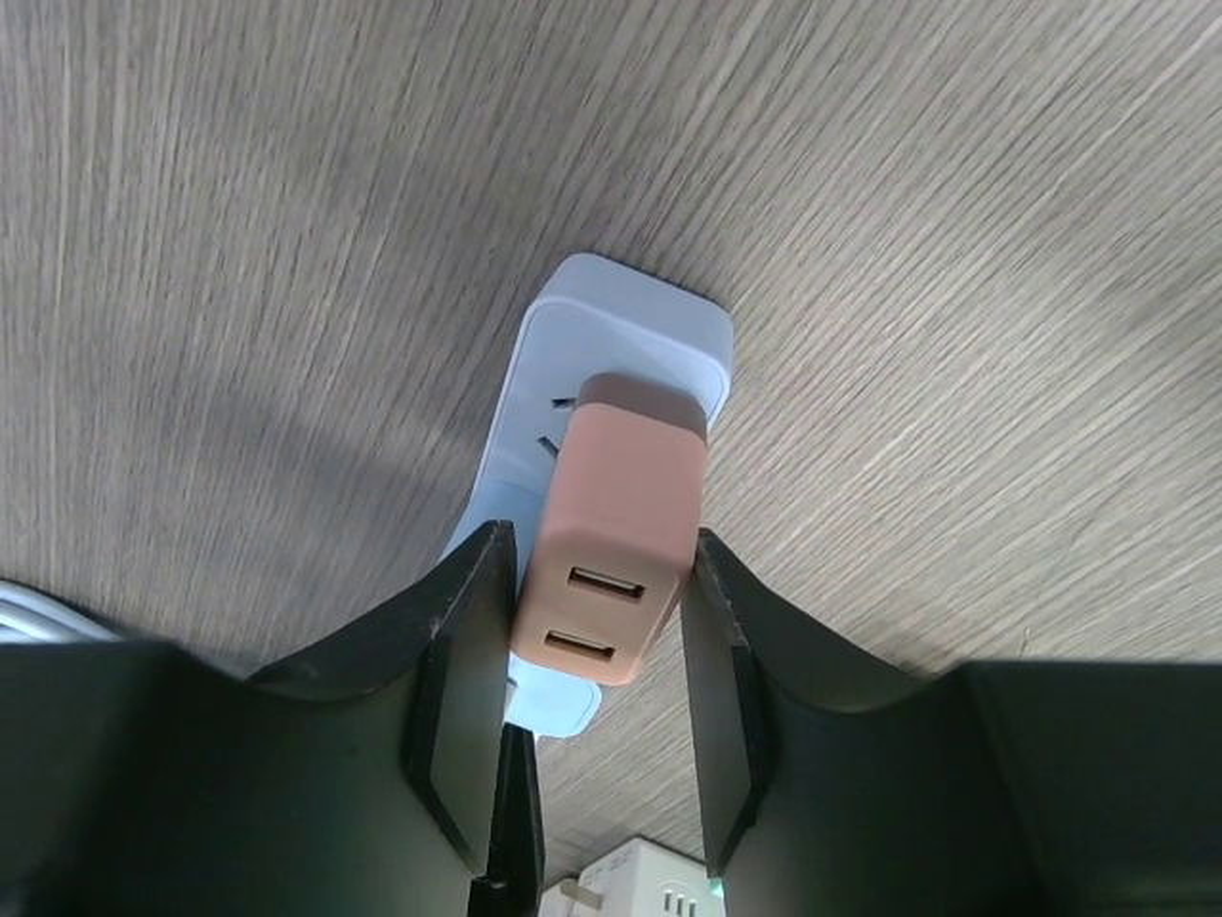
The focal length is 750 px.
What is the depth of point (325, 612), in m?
0.27
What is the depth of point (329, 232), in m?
0.17
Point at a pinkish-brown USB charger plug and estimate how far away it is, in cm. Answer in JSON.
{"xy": [613, 554], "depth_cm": 11.8}
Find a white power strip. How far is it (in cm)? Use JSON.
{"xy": [600, 316], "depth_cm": 14.3}
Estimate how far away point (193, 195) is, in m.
0.17
